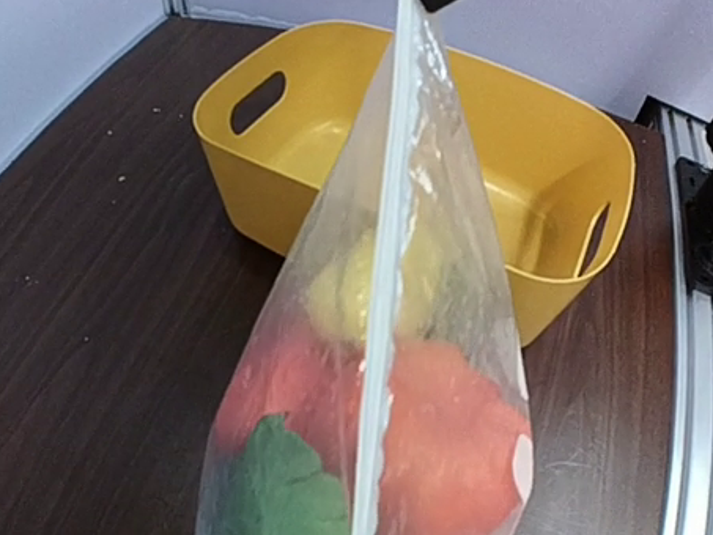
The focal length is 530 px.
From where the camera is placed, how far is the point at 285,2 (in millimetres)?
697

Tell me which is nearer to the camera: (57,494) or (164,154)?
(57,494)

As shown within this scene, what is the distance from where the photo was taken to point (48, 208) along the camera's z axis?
18.35 inches

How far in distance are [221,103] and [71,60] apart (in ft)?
1.15

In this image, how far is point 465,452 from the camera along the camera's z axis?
0.15 meters

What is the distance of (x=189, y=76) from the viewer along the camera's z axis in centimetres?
60.0

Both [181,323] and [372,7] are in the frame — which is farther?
[372,7]

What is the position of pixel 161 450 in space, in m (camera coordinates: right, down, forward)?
(-0.135, 0.124, 0.333)

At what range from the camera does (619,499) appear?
32.1 centimetres

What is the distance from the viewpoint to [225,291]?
1.355ft

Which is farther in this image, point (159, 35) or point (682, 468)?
point (159, 35)

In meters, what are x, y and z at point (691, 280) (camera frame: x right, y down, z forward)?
(0.319, 0.005, 0.436)

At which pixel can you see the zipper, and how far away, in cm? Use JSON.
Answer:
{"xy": [383, 326], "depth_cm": 10.2}

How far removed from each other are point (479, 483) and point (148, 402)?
277 millimetres

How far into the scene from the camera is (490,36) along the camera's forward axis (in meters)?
0.64

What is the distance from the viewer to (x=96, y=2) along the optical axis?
0.59 metres

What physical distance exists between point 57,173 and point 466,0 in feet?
1.72

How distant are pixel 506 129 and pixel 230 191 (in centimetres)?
24.7
